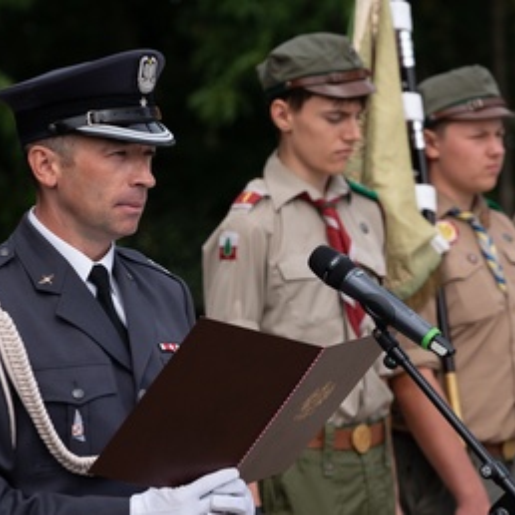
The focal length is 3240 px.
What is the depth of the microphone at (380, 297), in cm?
683.5
